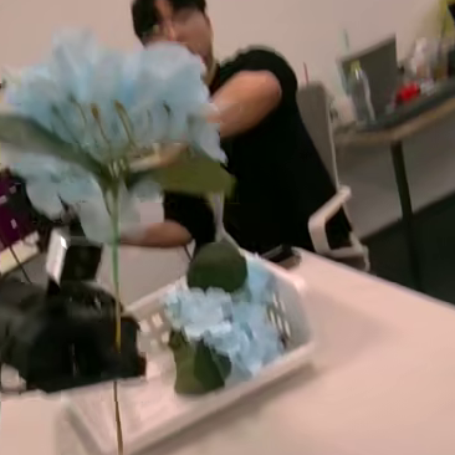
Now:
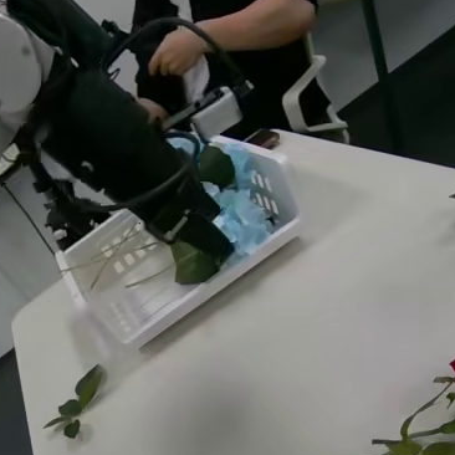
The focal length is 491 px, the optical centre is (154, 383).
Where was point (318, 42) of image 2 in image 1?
[346, 176]
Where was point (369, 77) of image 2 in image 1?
[393, 211]
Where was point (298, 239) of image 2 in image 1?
[310, 366]
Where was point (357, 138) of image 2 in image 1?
[377, 265]
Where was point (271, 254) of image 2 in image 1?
[279, 377]
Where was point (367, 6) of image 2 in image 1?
[395, 153]
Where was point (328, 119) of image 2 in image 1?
[350, 244]
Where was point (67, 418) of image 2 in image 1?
out of view
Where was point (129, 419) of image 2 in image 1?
out of view
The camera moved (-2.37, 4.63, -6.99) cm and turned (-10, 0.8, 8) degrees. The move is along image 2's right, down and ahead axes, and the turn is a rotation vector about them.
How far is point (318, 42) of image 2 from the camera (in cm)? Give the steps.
Match in image 1: (346, 176)
Lens distortion: too large to triangulate
Depth ≈ 235.4 cm
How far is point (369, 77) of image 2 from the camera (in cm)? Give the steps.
Match in image 1: (393, 211)
Lens distortion: too large to triangulate
Depth ≈ 252.0 cm
